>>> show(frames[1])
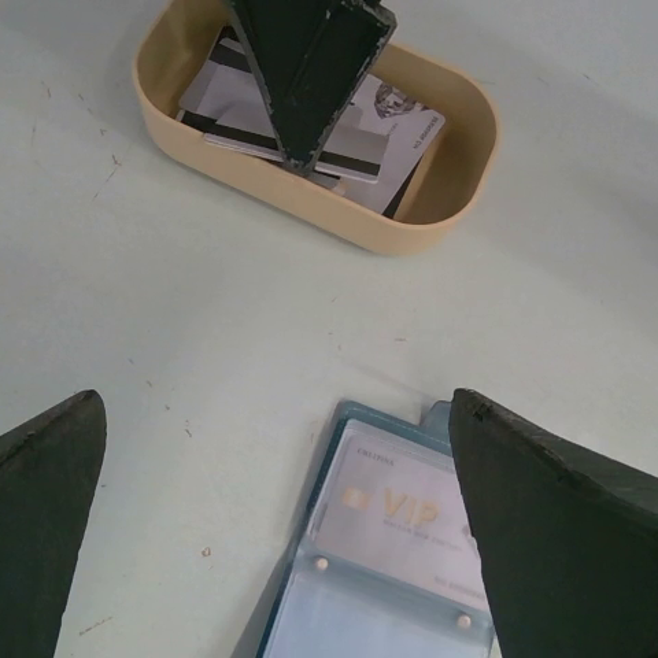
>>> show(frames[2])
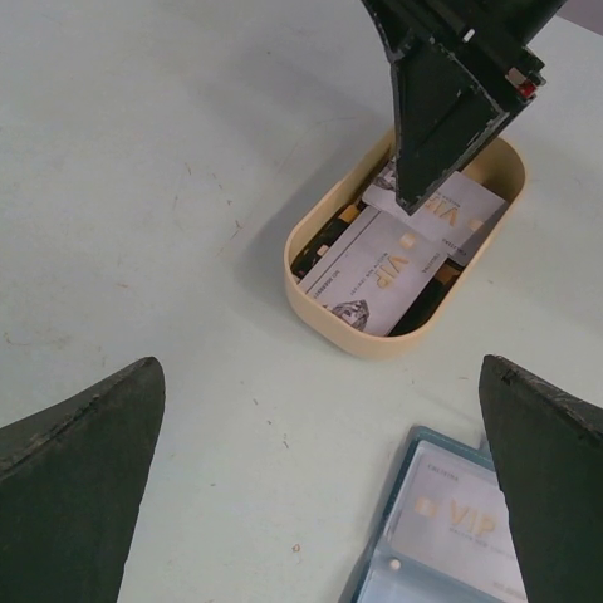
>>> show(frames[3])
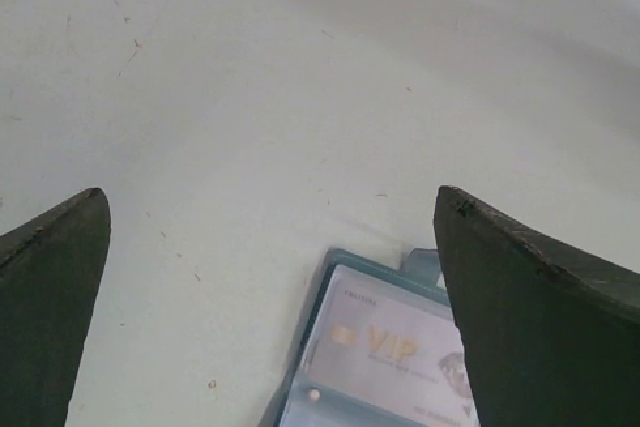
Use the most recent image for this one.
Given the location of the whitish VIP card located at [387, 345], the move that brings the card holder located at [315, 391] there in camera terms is 1.5 inches to the right, 0.8 inches up and 0.3 inches forward.
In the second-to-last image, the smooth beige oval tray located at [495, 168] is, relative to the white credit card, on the right.
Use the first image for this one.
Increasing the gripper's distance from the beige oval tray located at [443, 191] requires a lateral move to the left.
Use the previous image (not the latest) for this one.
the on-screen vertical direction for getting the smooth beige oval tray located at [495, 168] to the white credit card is down
